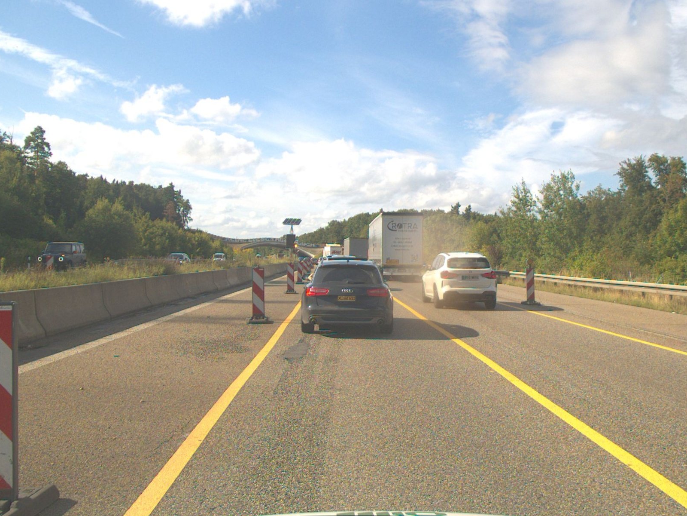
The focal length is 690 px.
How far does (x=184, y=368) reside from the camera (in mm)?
9366

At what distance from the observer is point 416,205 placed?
4205 cm

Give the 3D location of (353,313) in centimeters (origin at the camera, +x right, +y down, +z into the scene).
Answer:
(19, 99, 1297)

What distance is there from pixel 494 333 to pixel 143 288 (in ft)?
33.3

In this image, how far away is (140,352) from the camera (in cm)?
1101

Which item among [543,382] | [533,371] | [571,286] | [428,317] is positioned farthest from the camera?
[571,286]

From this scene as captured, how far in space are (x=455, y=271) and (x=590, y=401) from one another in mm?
13032

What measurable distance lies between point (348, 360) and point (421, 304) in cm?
1282

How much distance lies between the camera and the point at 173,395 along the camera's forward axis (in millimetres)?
7695

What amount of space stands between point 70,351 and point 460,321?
9.02 meters

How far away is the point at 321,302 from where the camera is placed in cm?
1305

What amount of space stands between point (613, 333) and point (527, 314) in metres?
4.87

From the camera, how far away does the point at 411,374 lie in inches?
355

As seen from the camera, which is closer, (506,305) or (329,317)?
(329,317)

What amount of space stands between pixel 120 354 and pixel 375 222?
4033 cm

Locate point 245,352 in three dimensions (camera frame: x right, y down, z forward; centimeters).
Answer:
(-156, 143, 1108)

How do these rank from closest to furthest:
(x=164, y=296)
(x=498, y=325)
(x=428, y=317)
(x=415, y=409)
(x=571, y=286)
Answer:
1. (x=415, y=409)
2. (x=498, y=325)
3. (x=428, y=317)
4. (x=164, y=296)
5. (x=571, y=286)

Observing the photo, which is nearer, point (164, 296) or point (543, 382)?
point (543, 382)

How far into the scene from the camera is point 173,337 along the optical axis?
12.9 metres

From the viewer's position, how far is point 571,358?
34.7ft

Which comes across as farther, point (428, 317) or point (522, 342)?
point (428, 317)

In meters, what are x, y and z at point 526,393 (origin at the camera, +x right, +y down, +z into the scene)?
(2.09, 1.47, 7.88)

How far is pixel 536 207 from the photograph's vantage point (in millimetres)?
69555
